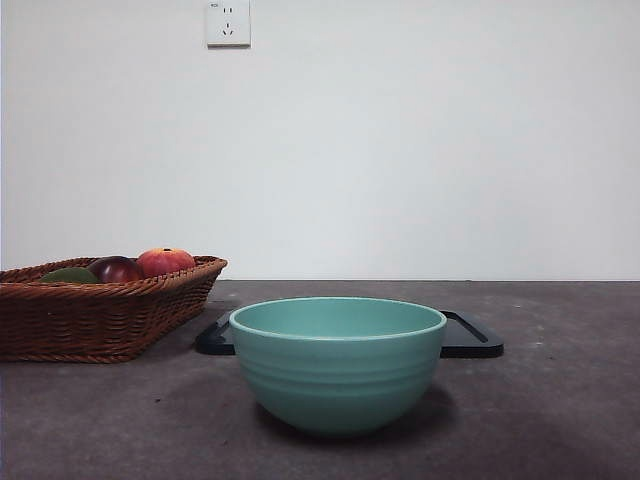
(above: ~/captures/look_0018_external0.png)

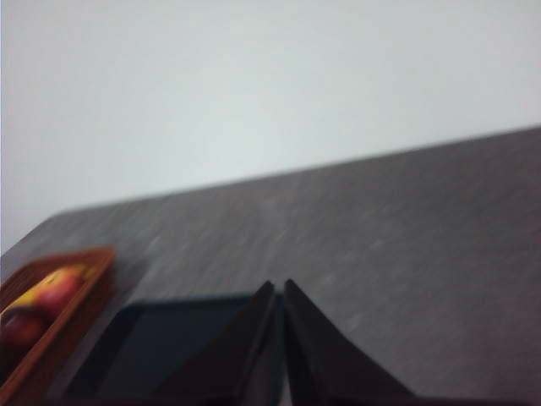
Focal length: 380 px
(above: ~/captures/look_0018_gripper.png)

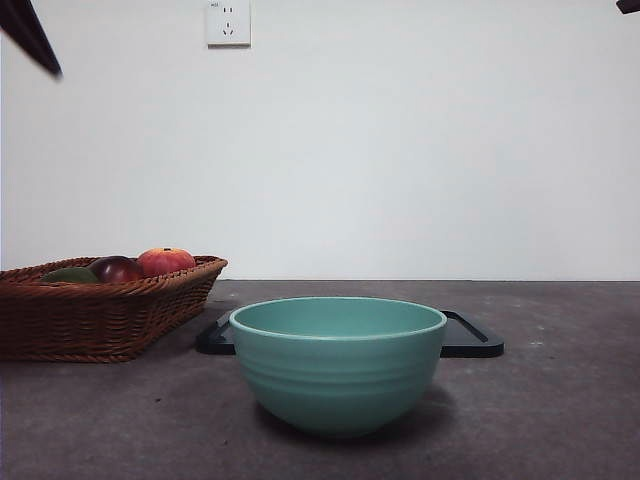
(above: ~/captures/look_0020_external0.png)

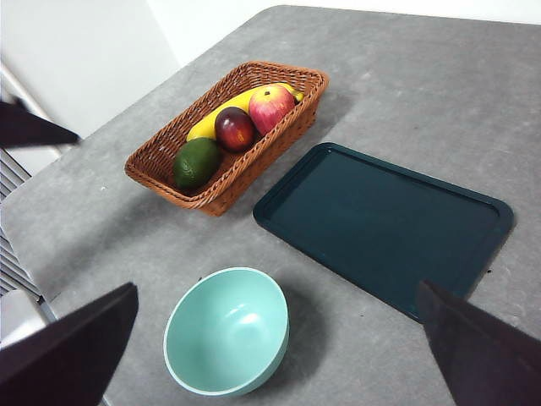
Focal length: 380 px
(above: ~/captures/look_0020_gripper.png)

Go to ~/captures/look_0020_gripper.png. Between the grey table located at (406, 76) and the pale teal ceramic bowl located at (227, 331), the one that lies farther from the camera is the grey table.
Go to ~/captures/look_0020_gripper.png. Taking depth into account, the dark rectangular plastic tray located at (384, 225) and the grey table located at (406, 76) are 0.300 meters apart.
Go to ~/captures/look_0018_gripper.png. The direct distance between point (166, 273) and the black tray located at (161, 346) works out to 0.158 meters.
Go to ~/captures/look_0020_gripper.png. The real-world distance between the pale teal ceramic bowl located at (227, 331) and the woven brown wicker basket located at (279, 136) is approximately 0.257 meters.
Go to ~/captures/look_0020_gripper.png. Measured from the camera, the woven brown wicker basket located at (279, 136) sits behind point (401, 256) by 0.110 meters.
